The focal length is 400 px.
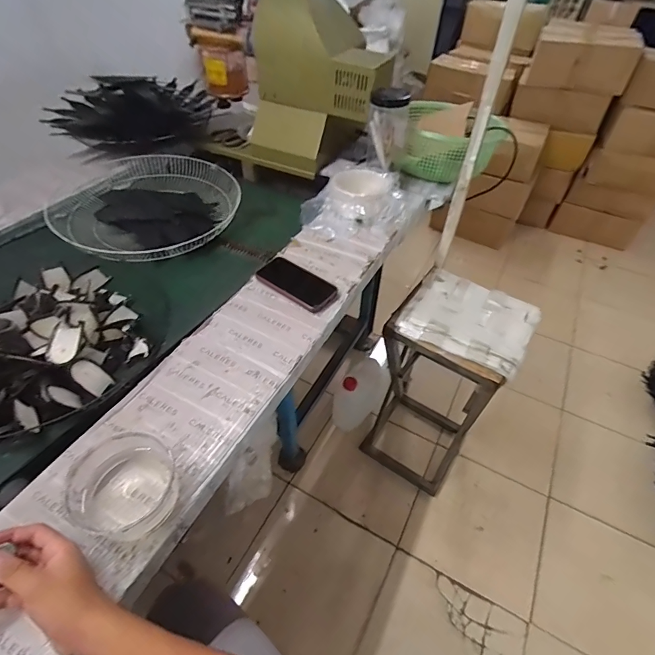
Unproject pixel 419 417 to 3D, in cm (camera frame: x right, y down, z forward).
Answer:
(35.0, 34.3, 150.5)

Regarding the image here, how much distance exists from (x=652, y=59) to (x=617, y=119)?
254 millimetres

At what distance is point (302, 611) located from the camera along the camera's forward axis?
110.1 centimetres

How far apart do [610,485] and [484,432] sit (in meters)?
0.414

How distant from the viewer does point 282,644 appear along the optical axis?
1047mm

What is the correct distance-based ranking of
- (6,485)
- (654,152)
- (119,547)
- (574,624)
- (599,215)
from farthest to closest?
(599,215)
(654,152)
(574,624)
(6,485)
(119,547)

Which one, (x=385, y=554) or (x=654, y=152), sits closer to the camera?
(x=385, y=554)

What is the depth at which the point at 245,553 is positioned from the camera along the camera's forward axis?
1200mm

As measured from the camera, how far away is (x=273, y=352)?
66.4 centimetres

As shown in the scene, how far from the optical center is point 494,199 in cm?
204.0

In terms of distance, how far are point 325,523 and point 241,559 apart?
27.5 centimetres

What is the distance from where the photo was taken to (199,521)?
1214 mm

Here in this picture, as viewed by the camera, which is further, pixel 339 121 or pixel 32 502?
pixel 339 121

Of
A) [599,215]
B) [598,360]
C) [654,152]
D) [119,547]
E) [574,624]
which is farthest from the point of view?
[599,215]

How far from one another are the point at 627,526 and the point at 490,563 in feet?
1.534

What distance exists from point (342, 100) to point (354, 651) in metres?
1.437

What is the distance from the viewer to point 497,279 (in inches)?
80.66

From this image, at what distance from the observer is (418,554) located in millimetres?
1193

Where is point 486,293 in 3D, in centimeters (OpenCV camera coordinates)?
(41.6, -8.9, 103.1)

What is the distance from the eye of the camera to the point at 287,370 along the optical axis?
25.53 inches

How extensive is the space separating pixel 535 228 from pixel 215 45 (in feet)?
6.623

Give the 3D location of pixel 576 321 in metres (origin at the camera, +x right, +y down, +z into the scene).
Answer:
(1.210, -0.031, 1.926)

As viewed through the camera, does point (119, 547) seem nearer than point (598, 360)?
Yes
